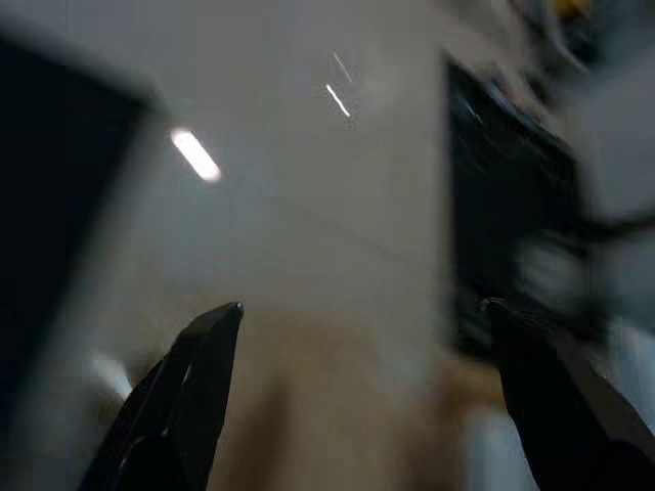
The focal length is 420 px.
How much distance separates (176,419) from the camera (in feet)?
0.222

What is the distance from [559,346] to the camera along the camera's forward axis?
0.080 m

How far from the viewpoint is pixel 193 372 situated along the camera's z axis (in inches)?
3.00

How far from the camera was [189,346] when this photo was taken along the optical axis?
0.265ft

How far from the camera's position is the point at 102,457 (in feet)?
0.199

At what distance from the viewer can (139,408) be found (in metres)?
0.068

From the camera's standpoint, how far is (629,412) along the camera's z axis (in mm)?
67
